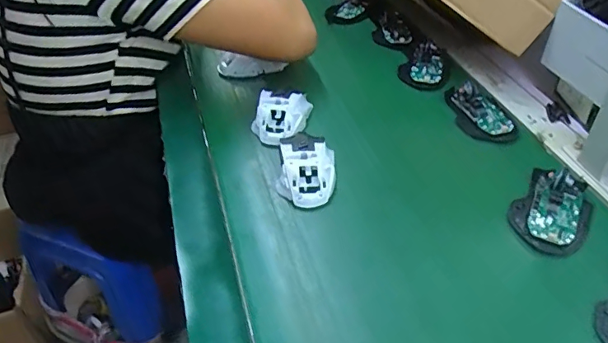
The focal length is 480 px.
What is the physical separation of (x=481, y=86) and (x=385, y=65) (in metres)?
0.145

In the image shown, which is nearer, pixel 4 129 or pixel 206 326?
pixel 206 326

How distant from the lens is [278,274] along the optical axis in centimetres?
45.6

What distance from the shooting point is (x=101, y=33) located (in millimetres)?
614

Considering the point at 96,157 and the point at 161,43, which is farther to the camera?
the point at 96,157

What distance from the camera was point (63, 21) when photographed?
0.613 m

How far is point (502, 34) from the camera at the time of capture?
69.1 centimetres

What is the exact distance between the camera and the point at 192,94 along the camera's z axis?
27.27 inches

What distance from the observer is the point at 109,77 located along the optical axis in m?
0.665

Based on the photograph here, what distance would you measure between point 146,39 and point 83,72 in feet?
0.306

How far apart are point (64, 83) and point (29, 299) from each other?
60.4 centimetres

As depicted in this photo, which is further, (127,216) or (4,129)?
(4,129)

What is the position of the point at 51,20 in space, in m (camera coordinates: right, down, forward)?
(-0.318, -0.190, 0.608)

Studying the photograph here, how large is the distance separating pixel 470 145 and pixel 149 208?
550mm

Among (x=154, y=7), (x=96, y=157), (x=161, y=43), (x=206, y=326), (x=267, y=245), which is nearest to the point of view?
(x=206, y=326)

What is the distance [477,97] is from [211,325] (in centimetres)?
45.3

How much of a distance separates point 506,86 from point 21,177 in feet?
2.526

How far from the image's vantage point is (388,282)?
18.14 inches

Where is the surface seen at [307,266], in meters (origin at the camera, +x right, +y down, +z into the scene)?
(0.004, 0.092, 0.469)

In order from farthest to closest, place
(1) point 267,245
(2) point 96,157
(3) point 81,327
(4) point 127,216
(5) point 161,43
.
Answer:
(3) point 81,327, (4) point 127,216, (2) point 96,157, (5) point 161,43, (1) point 267,245

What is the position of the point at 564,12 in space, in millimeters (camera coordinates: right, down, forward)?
(326, -198, 605)

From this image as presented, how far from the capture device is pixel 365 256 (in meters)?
0.481

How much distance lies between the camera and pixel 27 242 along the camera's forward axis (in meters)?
0.916
